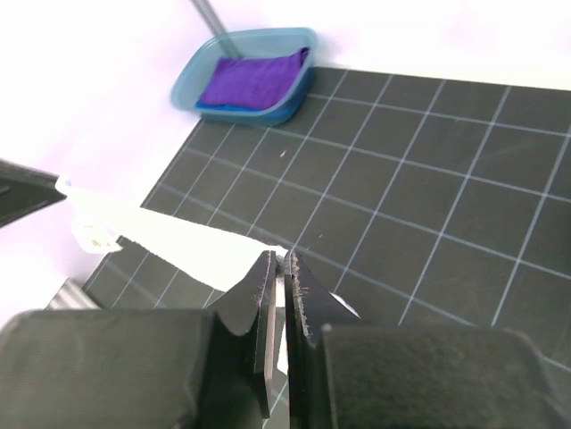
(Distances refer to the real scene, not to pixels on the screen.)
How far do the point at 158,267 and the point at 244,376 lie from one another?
731 millimetres

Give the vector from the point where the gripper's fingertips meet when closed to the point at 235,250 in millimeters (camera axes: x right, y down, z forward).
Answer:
(-23, 0, 22)

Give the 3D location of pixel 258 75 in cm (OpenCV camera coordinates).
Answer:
(-6.7, -32.5, 82.0)

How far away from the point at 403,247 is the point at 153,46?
71.0cm

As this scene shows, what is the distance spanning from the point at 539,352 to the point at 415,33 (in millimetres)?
546

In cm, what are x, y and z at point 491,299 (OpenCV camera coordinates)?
(27.4, 11.5, 46.5)

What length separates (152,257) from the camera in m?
0.749

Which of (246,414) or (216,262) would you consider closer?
(246,414)

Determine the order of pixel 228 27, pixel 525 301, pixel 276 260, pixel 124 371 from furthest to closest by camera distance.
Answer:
pixel 228 27, pixel 525 301, pixel 276 260, pixel 124 371

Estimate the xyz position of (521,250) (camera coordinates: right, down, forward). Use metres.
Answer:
(0.323, 0.050, 0.476)

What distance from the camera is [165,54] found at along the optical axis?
832 millimetres

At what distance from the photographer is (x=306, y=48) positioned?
0.750 metres

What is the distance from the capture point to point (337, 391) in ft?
0.097

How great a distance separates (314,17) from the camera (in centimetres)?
72.3

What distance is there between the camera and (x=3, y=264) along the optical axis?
710 millimetres

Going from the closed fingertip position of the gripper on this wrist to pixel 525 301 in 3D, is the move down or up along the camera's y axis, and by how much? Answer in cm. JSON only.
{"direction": "down", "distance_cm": 9.5}

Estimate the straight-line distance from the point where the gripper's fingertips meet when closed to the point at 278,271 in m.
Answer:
0.039

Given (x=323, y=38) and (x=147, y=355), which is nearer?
(x=147, y=355)

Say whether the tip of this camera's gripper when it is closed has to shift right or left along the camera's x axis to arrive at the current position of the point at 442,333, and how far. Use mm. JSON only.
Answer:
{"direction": "right", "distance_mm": 17}

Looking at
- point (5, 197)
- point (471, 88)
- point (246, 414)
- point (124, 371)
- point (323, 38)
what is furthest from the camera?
point (323, 38)

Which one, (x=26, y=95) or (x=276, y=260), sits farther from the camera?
(x=26, y=95)

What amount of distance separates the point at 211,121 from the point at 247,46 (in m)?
0.224

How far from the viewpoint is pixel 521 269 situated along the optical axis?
1.530 ft

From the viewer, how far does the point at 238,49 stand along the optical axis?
0.942m

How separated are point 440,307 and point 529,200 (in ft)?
0.664

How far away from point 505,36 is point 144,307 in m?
0.804

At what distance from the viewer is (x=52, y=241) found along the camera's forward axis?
0.768m
